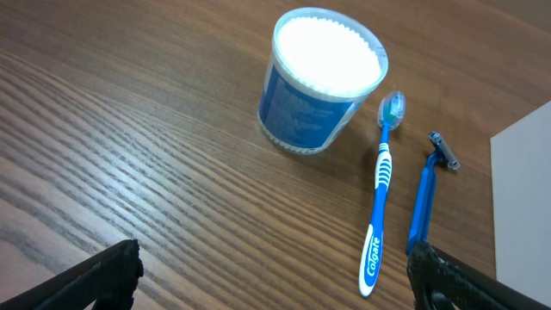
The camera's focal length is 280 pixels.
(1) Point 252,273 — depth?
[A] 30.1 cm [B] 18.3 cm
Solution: B
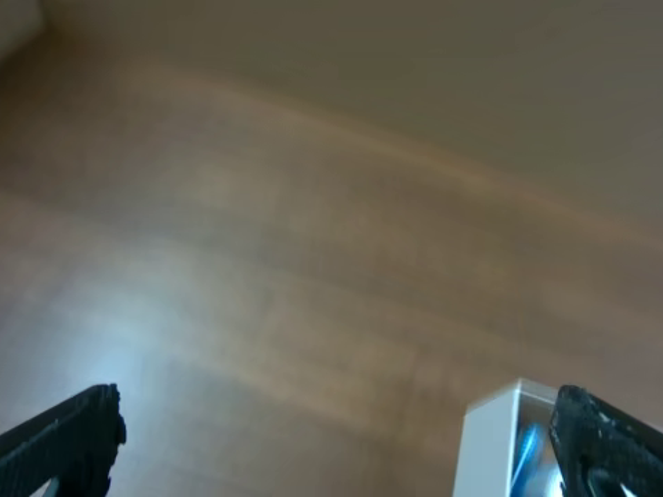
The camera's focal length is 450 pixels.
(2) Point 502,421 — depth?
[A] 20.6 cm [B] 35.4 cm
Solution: B
